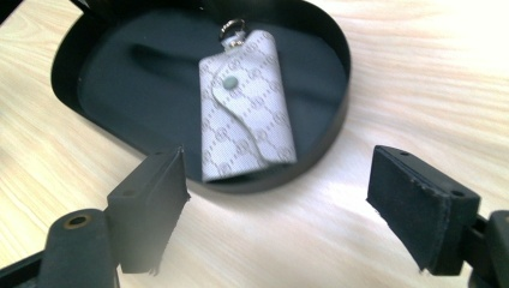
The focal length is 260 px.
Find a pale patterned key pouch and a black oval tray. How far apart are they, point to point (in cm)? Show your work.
Pale patterned key pouch: at (246, 102), depth ≈ 16.9 cm
Black oval tray: at (64, 72), depth ≈ 26.7 cm
Difference across the image ≈ 19.7 cm
Depth difference = 26.7 - 16.9 = 9.8 cm
Straight-line distance = √(difference across the image² + depth difference²) = √(19.7² + 9.8²) = 22.0 cm
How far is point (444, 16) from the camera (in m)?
0.184
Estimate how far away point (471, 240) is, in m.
0.063
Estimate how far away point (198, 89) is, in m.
0.223
